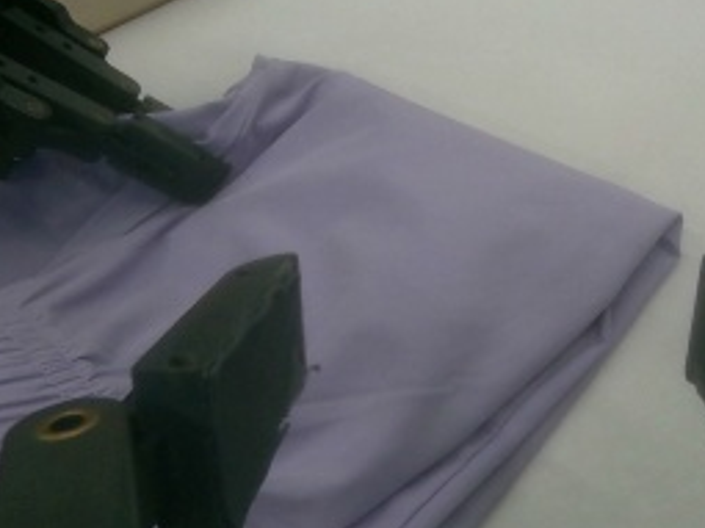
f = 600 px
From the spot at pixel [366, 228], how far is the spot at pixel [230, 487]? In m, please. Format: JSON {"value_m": 0.149}
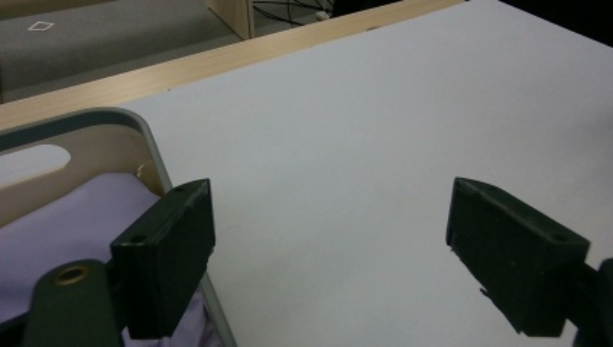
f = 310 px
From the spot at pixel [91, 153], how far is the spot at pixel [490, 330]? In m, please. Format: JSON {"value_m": 0.299}
